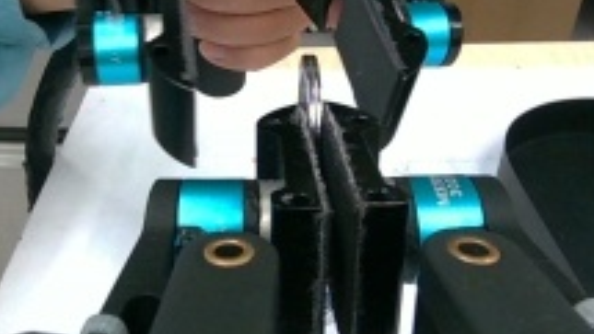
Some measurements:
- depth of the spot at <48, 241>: 35.2cm
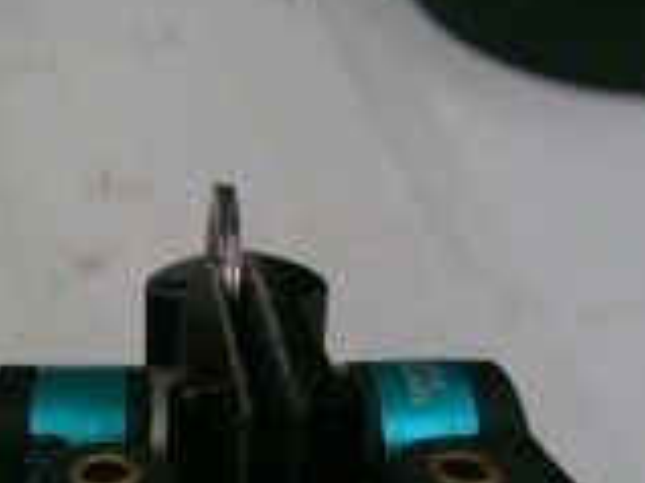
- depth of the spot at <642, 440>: 21.8cm
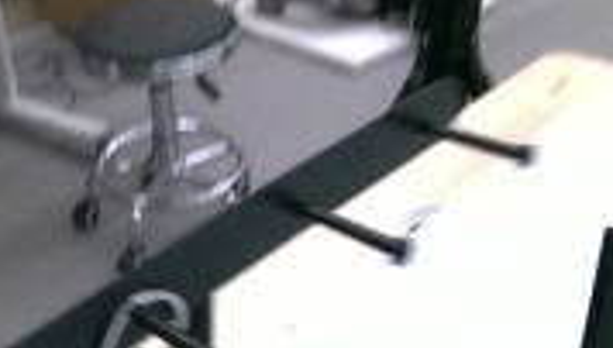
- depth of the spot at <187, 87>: 218.6cm
